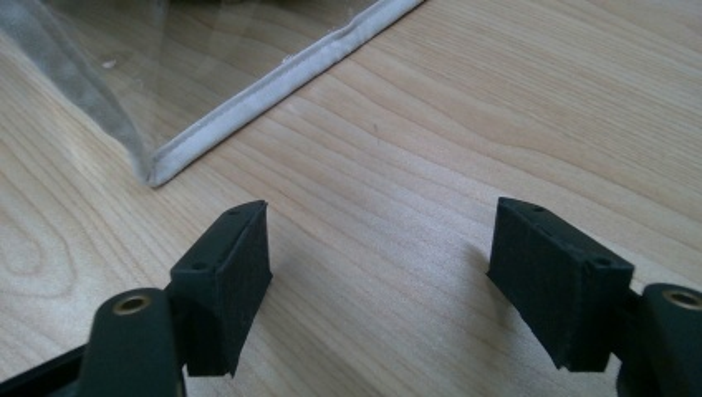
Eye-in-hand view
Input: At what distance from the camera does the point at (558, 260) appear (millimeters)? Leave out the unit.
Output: 68
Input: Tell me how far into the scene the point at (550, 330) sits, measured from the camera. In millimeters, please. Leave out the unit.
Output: 71
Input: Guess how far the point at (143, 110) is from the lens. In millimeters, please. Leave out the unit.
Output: 142
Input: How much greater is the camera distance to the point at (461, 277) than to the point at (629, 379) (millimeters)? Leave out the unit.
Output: 44
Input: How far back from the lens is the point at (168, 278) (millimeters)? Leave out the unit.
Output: 107
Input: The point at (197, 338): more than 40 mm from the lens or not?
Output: yes
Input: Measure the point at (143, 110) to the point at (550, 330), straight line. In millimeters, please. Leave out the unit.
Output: 154
